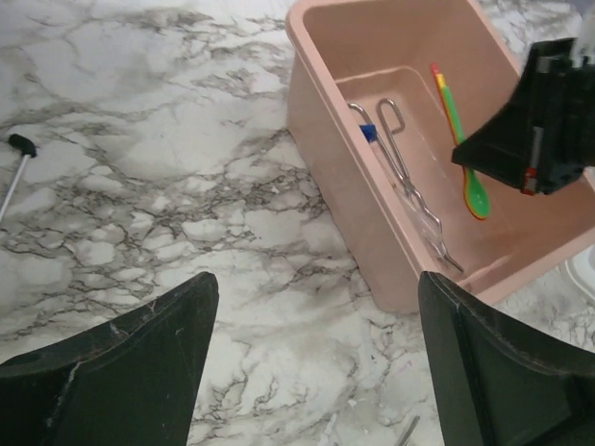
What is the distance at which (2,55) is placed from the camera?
0.432 metres

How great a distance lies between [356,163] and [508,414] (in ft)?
0.878

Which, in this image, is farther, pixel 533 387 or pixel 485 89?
pixel 485 89

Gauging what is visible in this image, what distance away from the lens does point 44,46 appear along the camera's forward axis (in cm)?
44.5

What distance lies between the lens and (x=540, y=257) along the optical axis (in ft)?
1.022

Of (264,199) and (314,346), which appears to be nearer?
(314,346)

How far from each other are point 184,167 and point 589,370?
0.411 m

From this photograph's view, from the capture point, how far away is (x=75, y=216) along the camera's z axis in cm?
38.9

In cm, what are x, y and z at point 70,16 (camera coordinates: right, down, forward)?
(-23.8, -21.8, 46.6)

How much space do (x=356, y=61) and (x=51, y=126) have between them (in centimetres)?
30.7

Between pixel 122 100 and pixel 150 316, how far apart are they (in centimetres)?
39.6

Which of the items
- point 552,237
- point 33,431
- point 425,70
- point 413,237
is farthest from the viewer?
point 425,70

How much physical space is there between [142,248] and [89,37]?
0.797 ft

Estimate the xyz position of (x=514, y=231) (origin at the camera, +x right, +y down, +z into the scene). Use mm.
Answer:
(239, 9, 435)

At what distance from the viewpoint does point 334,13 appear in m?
0.367

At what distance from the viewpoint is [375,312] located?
41.6cm

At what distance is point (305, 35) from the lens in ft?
1.101

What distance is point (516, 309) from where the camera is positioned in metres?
0.452

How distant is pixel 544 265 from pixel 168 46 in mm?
441

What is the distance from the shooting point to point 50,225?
1.254ft

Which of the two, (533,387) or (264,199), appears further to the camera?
(264,199)

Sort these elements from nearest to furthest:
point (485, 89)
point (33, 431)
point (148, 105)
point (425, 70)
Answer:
point (33, 431) < point (485, 89) < point (148, 105) < point (425, 70)

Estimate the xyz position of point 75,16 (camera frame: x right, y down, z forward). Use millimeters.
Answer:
(-234, -218, 467)
